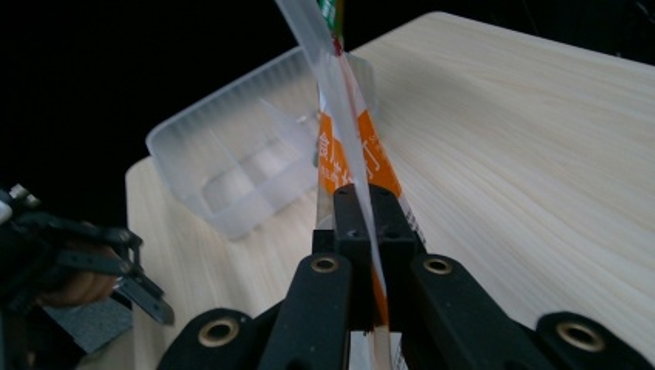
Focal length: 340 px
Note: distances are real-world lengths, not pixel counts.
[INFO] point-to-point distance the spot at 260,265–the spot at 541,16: 141.3 cm.
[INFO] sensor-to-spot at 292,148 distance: 43.6 cm.
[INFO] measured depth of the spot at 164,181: 30.9 cm.
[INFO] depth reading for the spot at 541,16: 121.3 cm.
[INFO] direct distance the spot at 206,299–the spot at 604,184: 36.8 cm.
